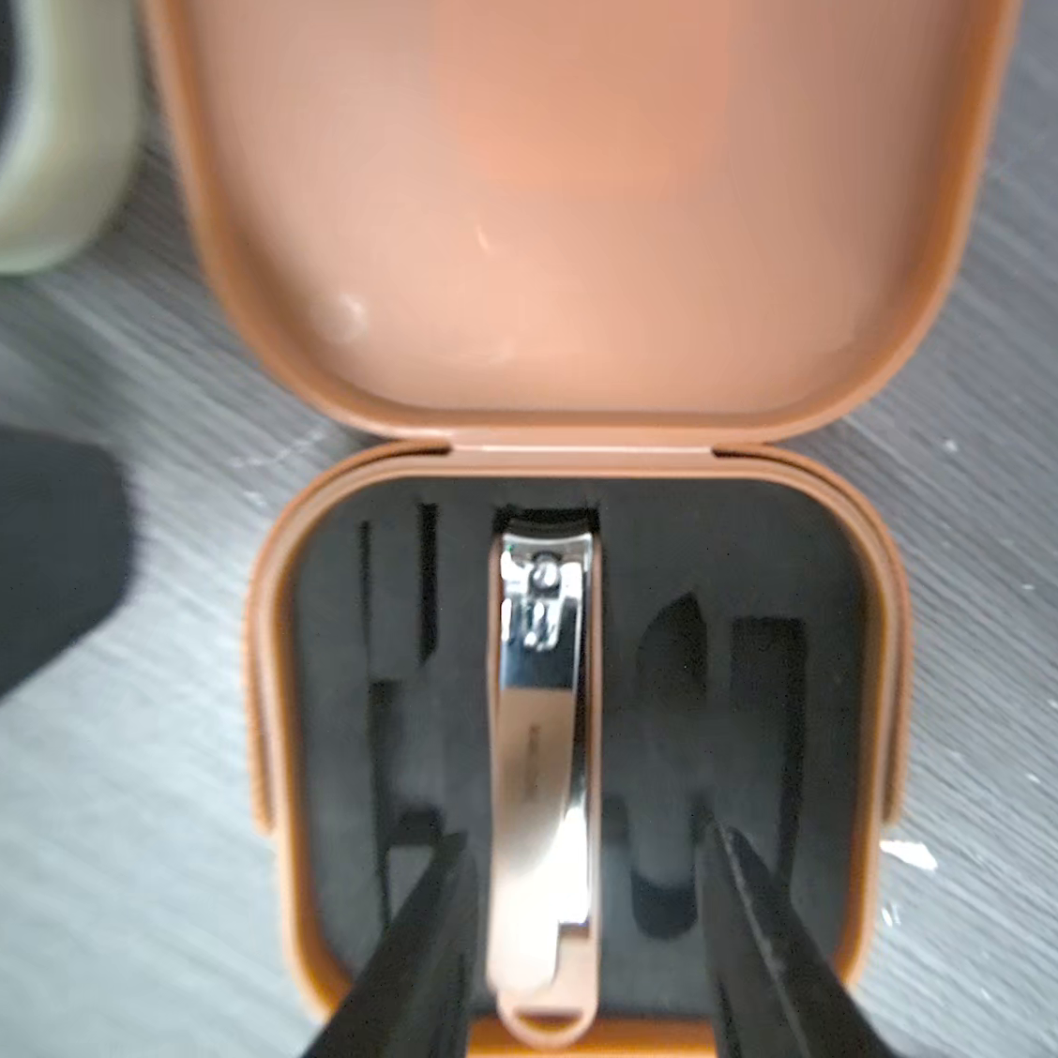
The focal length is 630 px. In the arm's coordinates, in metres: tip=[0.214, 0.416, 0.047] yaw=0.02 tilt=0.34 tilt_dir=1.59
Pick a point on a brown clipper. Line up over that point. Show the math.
Brown clipper: at (543, 713)
Going straight down, the gripper lands at: (621, 801)
Error right in the picture ≈ -0.013 m
Error up in the picture ≈ 0.018 m
Picture right, in the arm's axes = (cos(yaw), sin(yaw)) = (cos(0.02), sin(0.02)) = (1.000, 0.020)
Picture up, in the arm's axes = (-sin(yaw), cos(yaw)) = (-0.020, 1.000)
Move = error right × picture right + error up × picture up = -0.013 × (1.000, 0.020) + 0.018 × (-0.020, 1.000) = (-0.013, 0.018) m
New position = tip + move = (0.214, 0.416) + (-0.013, 0.018) = (0.201, 0.434) m
Distance to move = √((-0.013)² + 0.018²) = 0.022 m
Lined up before the move (within 0.02 m)? 0.022 ≥ 0.02, so no
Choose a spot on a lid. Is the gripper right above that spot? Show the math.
Lid: at (566, 226)
Going straight down, the gripper lands at: (621, 801)
Error right in the picture ≈ -0.008 m
Error up in the picture ≈ 0.086 m
Picture right, in the arm's axes = (cos(yaw), sin(yaw)) = (cos(0.02), sin(0.02)) = (1.000, 0.020)
Picture up, in the arm's axes = (-sin(yaw), cos(yaw)) = (-0.020, 1.000)
Move = error right × picture right + error up × picture up = -0.008 × (1.000, 0.020) + 0.086 × (-0.020, 1.000) = (-0.010, 0.086) m
New position = tip + move = (0.214, 0.416) + (-0.010, 0.086) = (0.204, 0.502) m
Distance to move = √((-0.010)² + 0.086²) = 0.087 m
Lined up (within 0.02 m)? 0.087 ≥ 0.02, so no
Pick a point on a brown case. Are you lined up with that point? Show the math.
Brown case: at (274, 713)
Going straight down, the gripper lands at: (621, 801)
Error right in the picture ≈ -0.056 m
Error up in the picture ≈ 0.018 m
Picture right, in the arm's axes = (cos(yaw), sin(yaw)) = (cos(0.02), sin(0.02)) = (1.000, 0.020)
Picture up, in the arm's axes = (-sin(yaw), cos(yaw)) = (-0.020, 1.000)
Move = error right × picture right + error up × picture up = -0.056 × (1.000, 0.020) + 0.018 × (-0.020, 1.000) = (-0.056, 0.017) m
New position = tip + move = (0.214, 0.416) + (-0.056, 0.017) = (0.158, 0.433) m
Distance to move = √((-0.056)² + 0.017²) = 0.059 m
Lined up (within 0.02 m)? 0.059 ≥ 0.02, so no
